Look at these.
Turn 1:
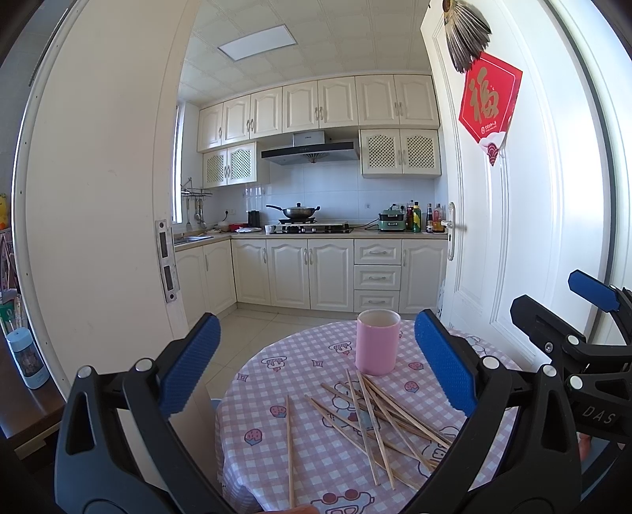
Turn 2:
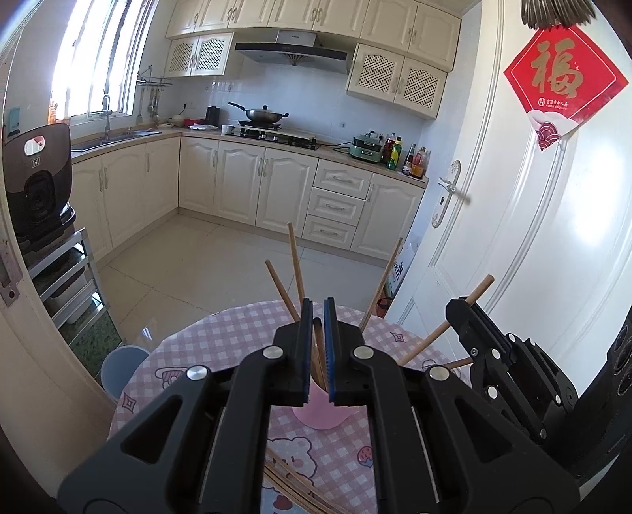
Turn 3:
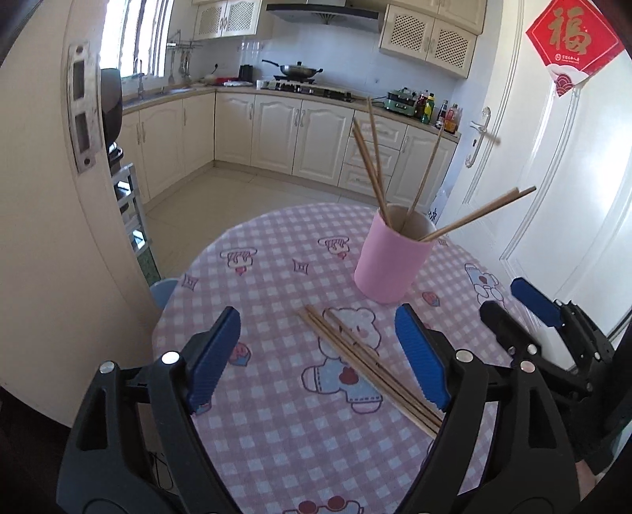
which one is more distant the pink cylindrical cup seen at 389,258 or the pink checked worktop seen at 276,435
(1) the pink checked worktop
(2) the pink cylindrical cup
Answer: (2) the pink cylindrical cup
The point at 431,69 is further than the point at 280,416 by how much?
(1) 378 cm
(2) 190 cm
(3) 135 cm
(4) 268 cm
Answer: (3) 135 cm
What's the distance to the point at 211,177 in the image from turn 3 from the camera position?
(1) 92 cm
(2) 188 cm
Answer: (2) 188 cm
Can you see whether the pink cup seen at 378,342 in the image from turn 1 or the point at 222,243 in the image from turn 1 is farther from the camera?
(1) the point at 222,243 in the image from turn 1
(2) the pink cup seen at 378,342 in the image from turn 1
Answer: (1) the point at 222,243 in the image from turn 1
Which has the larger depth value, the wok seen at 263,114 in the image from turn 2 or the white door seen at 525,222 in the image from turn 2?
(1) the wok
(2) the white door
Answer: (1) the wok
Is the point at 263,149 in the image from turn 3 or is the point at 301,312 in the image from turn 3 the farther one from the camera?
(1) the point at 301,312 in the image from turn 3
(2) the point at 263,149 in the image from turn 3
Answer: (2) the point at 263,149 in the image from turn 3
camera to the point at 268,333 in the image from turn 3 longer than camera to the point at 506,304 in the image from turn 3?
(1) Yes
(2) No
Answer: (2) No
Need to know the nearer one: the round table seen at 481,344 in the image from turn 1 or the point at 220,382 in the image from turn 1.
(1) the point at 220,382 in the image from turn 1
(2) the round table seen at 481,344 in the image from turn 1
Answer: (2) the round table seen at 481,344 in the image from turn 1
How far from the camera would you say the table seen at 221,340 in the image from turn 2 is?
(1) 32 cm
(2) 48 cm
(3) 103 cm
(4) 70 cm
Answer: (1) 32 cm
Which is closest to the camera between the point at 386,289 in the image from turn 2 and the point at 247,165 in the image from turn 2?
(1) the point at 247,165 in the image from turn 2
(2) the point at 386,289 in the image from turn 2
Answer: (2) the point at 386,289 in the image from turn 2
